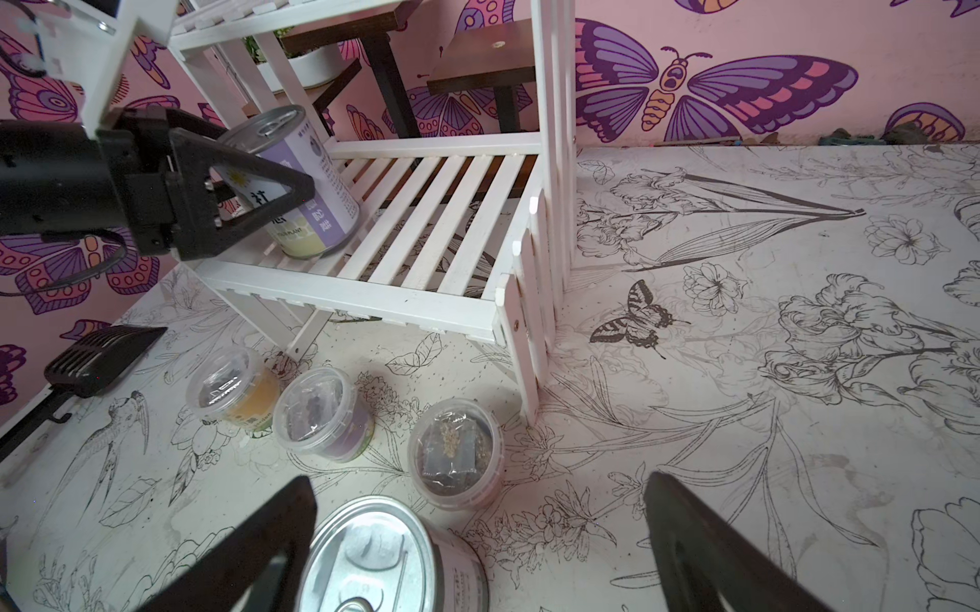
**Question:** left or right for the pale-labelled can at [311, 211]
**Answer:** left

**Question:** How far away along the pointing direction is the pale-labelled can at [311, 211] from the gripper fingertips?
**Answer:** approx. 0.195 meters

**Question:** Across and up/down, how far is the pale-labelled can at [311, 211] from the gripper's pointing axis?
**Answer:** left by 0.129 meters; up by 0.028 meters

